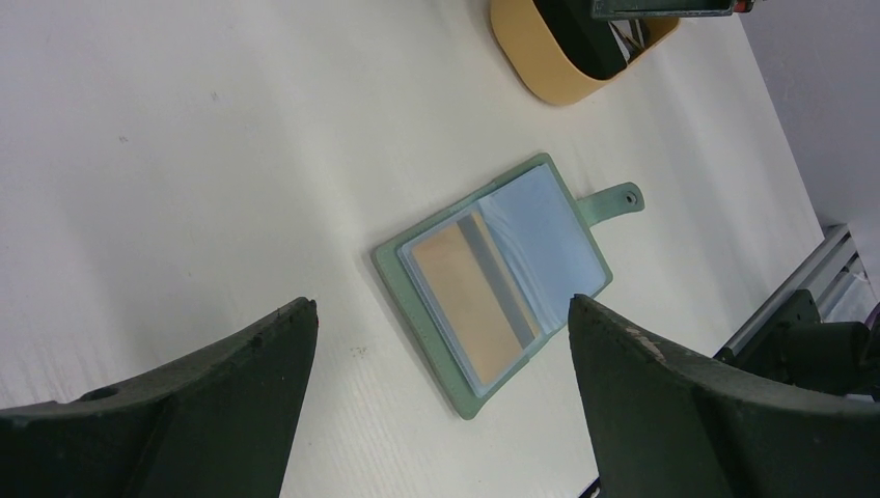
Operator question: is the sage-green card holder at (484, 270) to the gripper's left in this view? no
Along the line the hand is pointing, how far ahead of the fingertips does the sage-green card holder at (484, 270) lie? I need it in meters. 0.075 m in the pointing direction.
